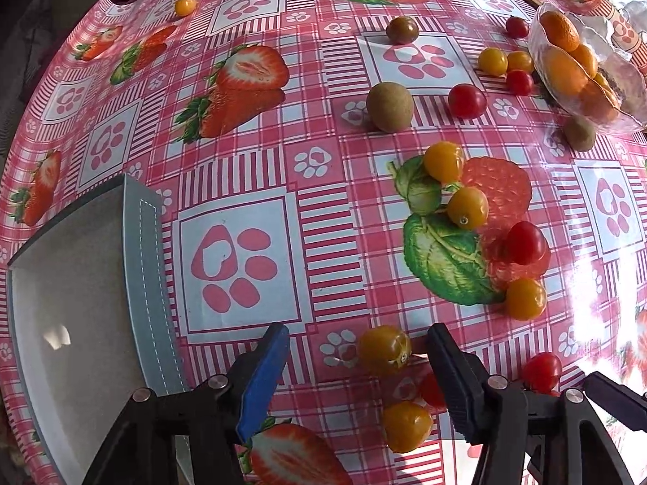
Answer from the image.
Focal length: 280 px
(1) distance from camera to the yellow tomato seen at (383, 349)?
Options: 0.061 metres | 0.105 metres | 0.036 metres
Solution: 0.105 metres
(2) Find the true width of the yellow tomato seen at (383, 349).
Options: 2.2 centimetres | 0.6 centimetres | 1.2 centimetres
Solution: 2.2 centimetres
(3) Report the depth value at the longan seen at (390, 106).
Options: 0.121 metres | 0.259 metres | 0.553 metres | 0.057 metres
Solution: 0.121 metres
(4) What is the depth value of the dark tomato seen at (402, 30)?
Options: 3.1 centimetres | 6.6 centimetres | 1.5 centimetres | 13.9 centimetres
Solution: 13.9 centimetres
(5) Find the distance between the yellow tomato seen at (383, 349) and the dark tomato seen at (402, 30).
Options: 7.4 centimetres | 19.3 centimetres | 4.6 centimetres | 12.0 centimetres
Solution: 19.3 centimetres
